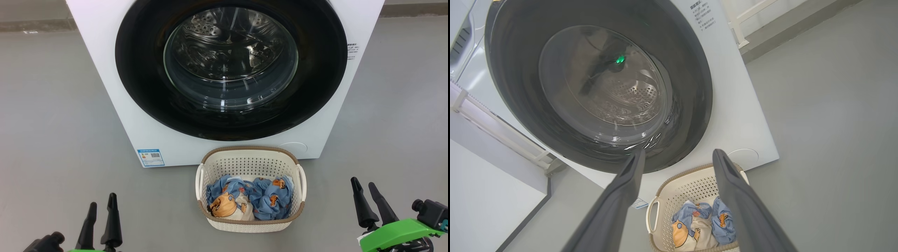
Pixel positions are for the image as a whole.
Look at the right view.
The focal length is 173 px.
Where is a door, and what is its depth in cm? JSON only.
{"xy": [597, 84], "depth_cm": 42.8}
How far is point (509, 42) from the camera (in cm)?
30.9
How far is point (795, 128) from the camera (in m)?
0.60
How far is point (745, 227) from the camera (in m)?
0.07
